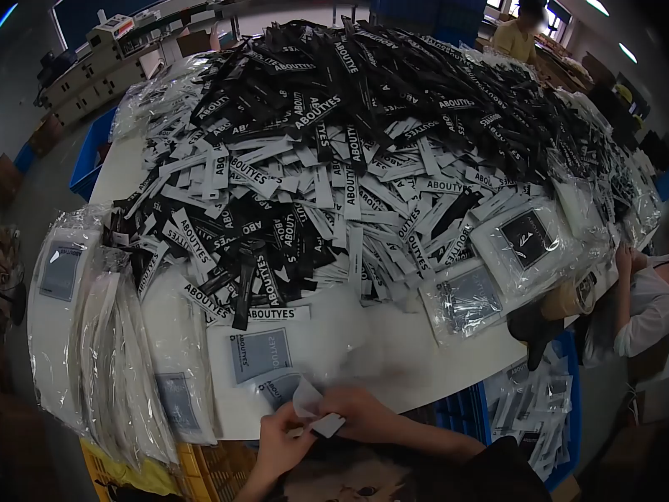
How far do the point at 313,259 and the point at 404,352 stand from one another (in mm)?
211

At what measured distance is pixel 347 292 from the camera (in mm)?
406

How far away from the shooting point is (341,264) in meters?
0.449

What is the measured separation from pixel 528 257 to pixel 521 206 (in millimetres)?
102

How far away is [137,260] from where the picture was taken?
38.1 cm

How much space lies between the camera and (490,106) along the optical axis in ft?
1.176

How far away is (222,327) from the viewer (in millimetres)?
386

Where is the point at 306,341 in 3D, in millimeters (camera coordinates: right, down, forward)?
(-41, 137, 368)

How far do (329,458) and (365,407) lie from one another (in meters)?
0.127

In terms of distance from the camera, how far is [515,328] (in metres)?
0.398

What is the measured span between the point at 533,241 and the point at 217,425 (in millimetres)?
603

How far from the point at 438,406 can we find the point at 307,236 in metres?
0.693

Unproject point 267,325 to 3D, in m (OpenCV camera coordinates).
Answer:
(-0.105, 0.118, 0.383)

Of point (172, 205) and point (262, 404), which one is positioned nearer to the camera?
point (262, 404)

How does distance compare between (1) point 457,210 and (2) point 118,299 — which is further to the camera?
(1) point 457,210

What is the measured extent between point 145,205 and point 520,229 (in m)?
0.722

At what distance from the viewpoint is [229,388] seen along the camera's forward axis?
1.095ft

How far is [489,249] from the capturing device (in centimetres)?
36.3

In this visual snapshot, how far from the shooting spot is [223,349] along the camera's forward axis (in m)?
0.367

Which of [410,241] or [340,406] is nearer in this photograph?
[340,406]

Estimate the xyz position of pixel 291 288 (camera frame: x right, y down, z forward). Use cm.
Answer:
(-7.0, 6.2, 41.2)
